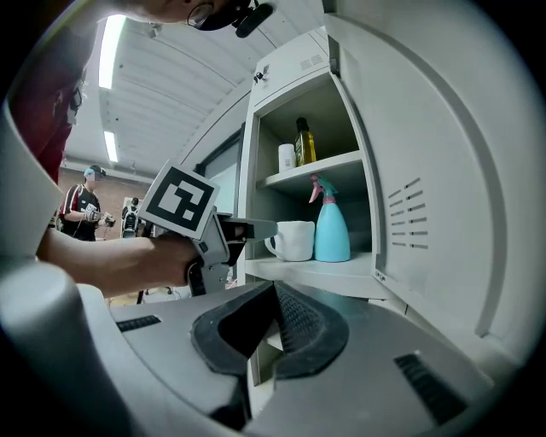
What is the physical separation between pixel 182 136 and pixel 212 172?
1.03 meters

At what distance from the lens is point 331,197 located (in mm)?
289

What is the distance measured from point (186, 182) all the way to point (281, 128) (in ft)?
1.35

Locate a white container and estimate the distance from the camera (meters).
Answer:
[287, 156], 0.309 meters

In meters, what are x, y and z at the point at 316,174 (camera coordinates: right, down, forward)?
(0.098, -0.098, 0.278)

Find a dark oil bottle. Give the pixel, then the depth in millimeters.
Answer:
[302,142], 325 millimeters

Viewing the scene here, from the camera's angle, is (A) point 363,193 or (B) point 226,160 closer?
(A) point 363,193

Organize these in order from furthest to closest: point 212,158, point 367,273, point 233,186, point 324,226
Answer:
point 212,158, point 233,186, point 324,226, point 367,273

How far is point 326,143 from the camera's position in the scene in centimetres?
47.1

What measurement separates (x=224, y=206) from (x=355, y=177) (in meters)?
1.77

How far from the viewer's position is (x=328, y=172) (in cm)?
26.6

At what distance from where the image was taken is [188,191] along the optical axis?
11.5cm

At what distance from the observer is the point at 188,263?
13.2 cm

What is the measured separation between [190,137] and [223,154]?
0.91m

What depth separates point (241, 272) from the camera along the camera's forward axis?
28.1cm

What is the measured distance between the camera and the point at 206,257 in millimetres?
123

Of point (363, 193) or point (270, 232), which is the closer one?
point (270, 232)

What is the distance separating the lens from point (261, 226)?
0.634ft

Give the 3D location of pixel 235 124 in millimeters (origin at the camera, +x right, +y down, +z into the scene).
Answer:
(-576, -1436, 1684)
